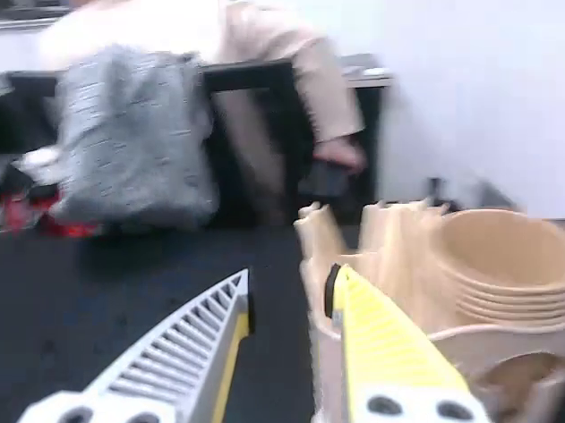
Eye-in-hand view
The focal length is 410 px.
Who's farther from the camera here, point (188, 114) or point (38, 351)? Point (188, 114).
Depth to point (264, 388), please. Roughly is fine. 0.36 m.
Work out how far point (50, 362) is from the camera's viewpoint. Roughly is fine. 0.39 m.
